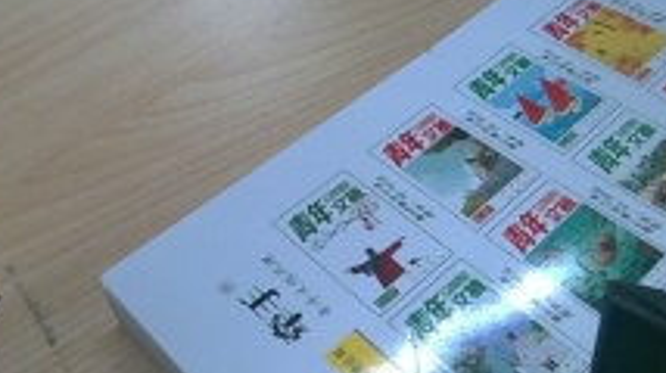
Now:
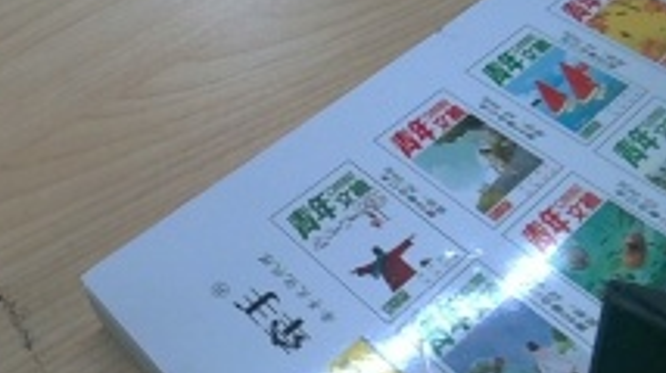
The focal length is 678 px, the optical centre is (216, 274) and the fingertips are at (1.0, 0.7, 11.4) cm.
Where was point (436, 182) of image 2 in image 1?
[425, 189]
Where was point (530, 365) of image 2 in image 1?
[510, 353]
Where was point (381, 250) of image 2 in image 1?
[373, 250]
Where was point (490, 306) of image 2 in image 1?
[472, 300]
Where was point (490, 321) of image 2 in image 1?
[472, 314]
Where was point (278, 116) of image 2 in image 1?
[281, 130]
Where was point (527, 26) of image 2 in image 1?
[510, 45]
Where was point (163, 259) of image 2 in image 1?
[174, 261]
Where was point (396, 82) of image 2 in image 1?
[389, 98]
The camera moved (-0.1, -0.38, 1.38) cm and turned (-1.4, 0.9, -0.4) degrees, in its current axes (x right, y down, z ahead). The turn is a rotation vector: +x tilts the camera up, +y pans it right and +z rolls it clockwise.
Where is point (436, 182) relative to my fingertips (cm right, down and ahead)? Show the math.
In image 1: (425, 189)
Lens distortion: small, but there's too little parallax to triangulate reliably
Depth ≈ 15.0 cm
Right of the camera = (x - centre x) × depth / focal length = (436 - 216) × 15.0 / 678 = 4.9 cm
Down from the camera = (y - centre y) × depth / focal length = (182 - 274) × 15.0 / 678 = -2.0 cm
Offset = (right, down, depth) - fingertips = (4.9, -2.0, 15.0) - (1.0, 0.7, 11.4) = (3.9, -2.7, 3.6) cm
Between the fingers? no
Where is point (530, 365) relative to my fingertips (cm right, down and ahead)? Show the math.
In image 1: (510, 353)
Lens distortion: small
Corrected for the turn = (510, 353) rotated by (1.4, -0.9, 0.4) degrees = (496, 338)
Shift in x = 496 - 530 = -34 px
Pixels from centre = 496 - 216 = 280 px
Depth = (focal length × move right - pixels from centre × move ahead) / shift = (678 × (-0.1) - 280 × 1.38) / (-34) = (-67.8 - 386.4) / (-34) = -454.2 / (-34) = 13.4 cm
Right of the camera = (x - centre x) × depth / focal length = (530 - 216) × 13.4 / 678 = 6.2 cm
Down from the camera = (y - centre y) × depth / focal length = (365 - 274) × 13.4 / 678 = 1.8 cm
Offset = (right, down, depth) - fingertips = (6.2, 1.8, 13.4) - (1.0, 0.7, 11.4) = (5.2, 1.1, 2.0) cm
Between the fingers? no
